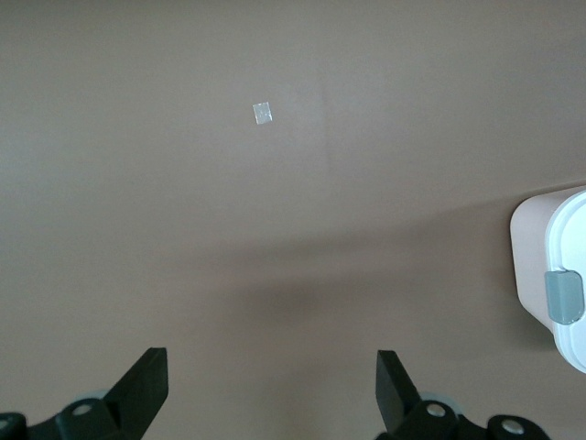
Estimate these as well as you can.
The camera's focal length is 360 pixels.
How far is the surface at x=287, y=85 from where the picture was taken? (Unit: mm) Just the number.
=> 527
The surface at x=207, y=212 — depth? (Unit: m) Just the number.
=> 0.568
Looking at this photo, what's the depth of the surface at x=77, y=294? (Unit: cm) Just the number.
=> 60.5
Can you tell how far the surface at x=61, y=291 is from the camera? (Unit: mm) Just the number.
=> 605
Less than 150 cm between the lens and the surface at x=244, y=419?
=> Yep
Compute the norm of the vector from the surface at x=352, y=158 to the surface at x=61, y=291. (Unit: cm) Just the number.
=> 53.9
